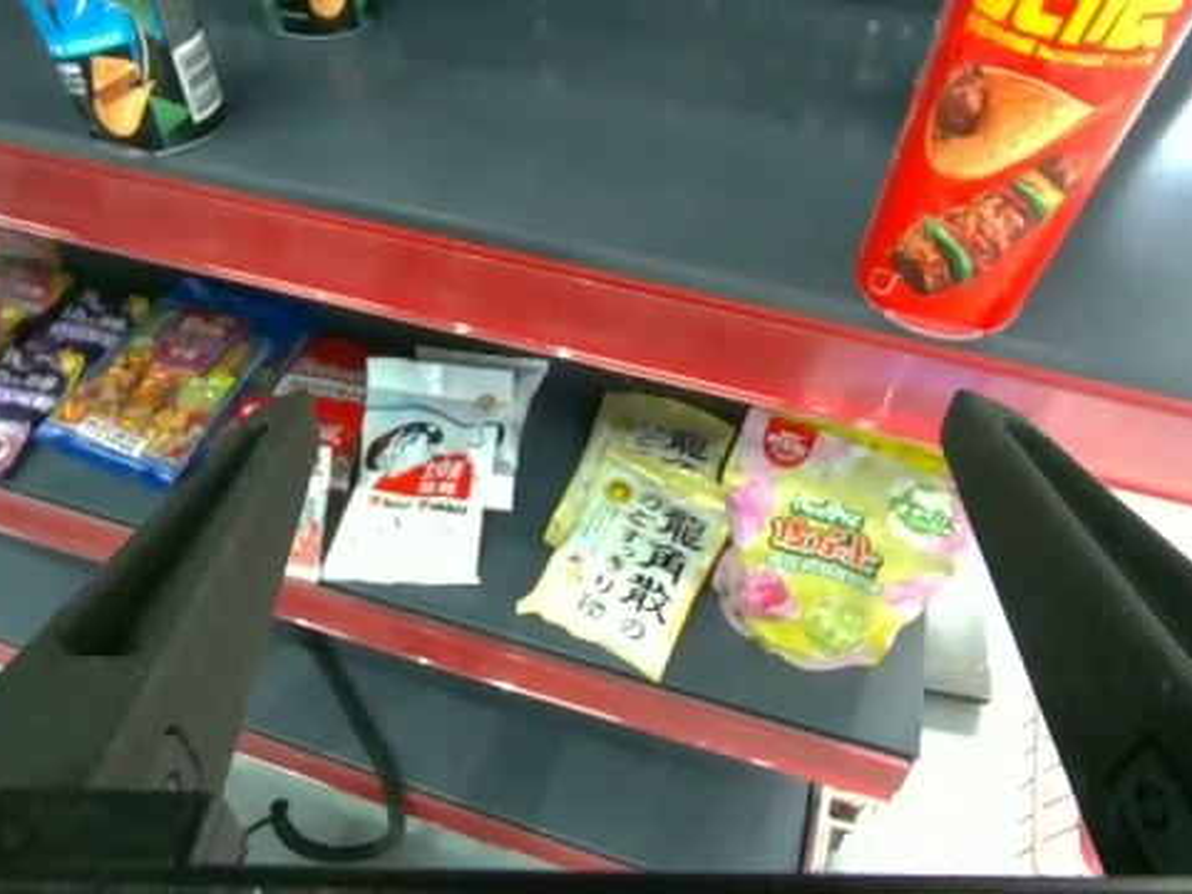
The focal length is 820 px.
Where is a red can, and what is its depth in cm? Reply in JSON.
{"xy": [1044, 70], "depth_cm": 23.4}
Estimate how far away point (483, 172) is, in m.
0.380
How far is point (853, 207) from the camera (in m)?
0.367
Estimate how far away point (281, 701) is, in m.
1.052
